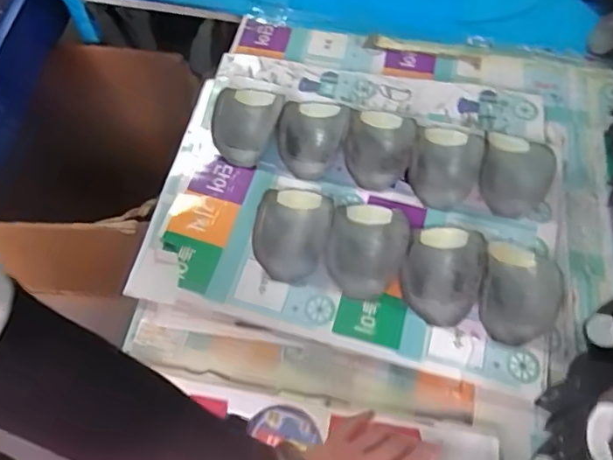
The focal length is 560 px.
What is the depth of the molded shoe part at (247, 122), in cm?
86.9
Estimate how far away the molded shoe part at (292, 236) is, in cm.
76.5
